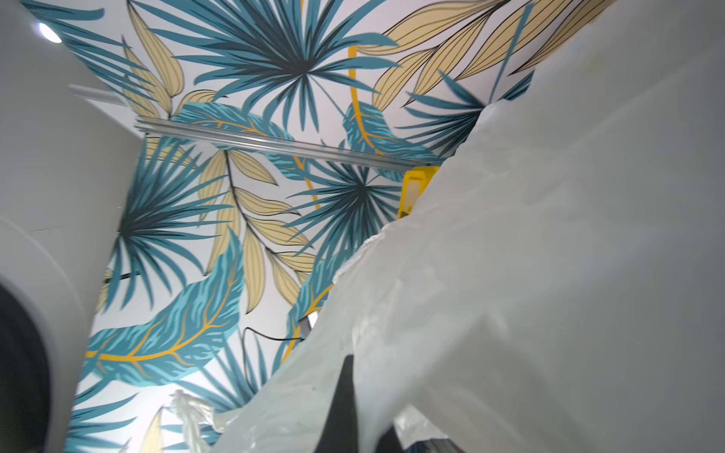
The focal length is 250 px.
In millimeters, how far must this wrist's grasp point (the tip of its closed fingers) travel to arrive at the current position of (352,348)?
46

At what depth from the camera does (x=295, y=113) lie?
2.172 ft

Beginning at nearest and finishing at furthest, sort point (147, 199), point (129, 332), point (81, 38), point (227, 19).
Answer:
point (227, 19) < point (81, 38) < point (129, 332) < point (147, 199)

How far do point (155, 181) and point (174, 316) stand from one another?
35.9 centimetres

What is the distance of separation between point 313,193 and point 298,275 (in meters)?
0.242

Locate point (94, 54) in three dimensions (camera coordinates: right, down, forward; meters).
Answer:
(-0.553, -0.331, 0.536)

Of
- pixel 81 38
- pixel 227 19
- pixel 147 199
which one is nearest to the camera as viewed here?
pixel 227 19

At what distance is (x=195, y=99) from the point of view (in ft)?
2.116

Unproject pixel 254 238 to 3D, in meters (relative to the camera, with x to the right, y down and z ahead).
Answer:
(-0.301, 0.042, 0.755)

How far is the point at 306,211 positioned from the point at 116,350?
588 millimetres

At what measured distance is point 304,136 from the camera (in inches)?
30.24

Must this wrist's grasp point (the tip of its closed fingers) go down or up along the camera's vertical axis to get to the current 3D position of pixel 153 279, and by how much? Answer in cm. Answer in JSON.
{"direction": "down", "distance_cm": 9.2}

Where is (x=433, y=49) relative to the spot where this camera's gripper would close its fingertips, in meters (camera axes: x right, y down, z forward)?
(0.134, -0.332, 0.348)

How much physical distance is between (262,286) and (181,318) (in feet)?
0.719

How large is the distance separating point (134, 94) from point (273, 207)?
428mm

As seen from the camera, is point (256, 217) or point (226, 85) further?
point (256, 217)

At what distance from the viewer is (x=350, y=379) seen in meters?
0.080

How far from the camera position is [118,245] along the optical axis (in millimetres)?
689

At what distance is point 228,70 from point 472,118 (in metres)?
0.557

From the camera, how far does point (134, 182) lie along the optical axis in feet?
2.362

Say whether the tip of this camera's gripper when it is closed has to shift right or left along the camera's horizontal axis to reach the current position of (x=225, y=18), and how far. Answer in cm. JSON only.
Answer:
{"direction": "left", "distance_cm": 22.0}

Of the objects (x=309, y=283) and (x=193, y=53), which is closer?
(x=193, y=53)

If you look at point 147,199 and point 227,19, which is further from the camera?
point 147,199

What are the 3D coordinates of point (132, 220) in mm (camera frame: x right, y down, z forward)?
(-619, -7, 704)

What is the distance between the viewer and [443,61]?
46.3cm

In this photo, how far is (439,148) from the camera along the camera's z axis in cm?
75.2

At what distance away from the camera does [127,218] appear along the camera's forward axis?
70.2 centimetres
